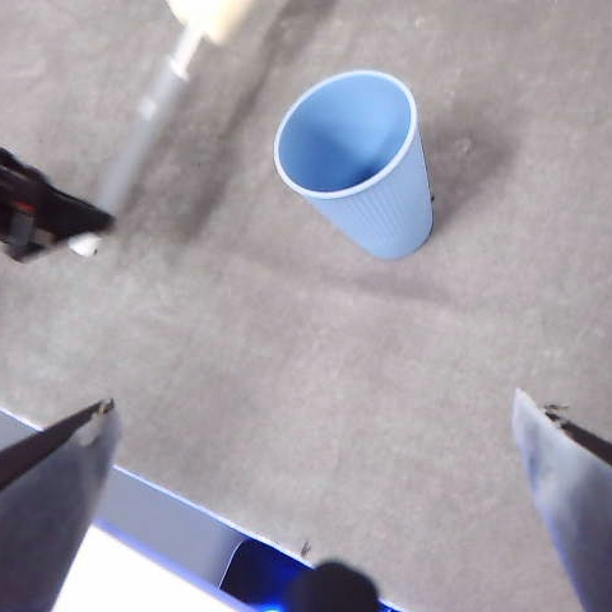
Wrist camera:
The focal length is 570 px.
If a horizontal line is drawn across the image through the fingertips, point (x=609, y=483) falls below it.
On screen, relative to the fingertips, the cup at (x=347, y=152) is higher.
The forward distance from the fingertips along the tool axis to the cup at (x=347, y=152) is 27.3 centimeters.
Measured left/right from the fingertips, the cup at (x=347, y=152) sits 1.7 centimeters right.
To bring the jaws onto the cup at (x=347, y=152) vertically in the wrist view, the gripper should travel 2.9 centimeters up.
